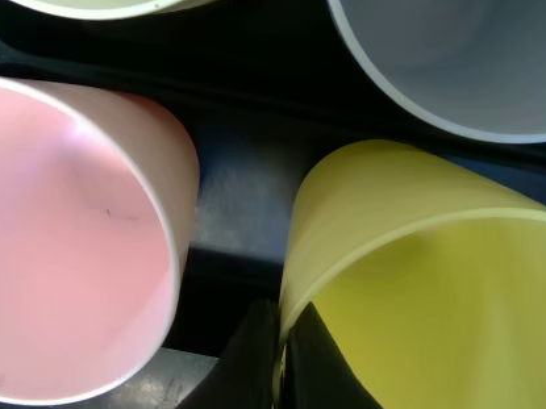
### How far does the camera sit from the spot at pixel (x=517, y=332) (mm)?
About 131mm.

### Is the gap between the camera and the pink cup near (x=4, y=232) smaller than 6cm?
Nope

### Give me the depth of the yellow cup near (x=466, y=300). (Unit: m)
I'd say 0.150m.

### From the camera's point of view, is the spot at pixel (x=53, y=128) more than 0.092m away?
Yep

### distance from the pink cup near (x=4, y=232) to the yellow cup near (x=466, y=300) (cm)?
Roughly 15.3cm.

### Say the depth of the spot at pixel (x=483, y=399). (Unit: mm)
Roughly 126mm from the viewpoint.

